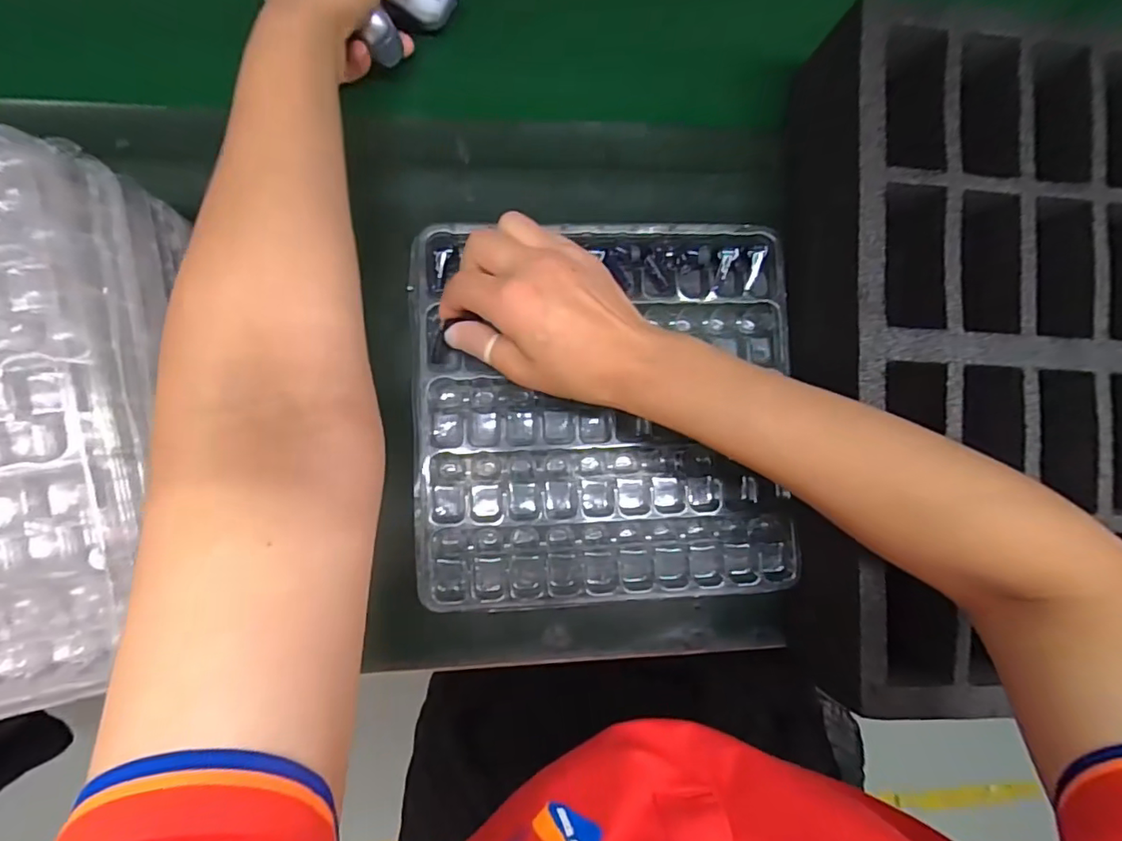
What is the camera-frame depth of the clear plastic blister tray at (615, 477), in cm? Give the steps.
Opposite edges: (412, 369), (787, 369)
Physical size across the view ≈ 25.5 cm
Size in the image = 787 - 412 = 375 px
Focal length ≈ 560 px
Depth = focal length * physical size / size in the image = 560 * 25.5 / 375 = 38.1 cm
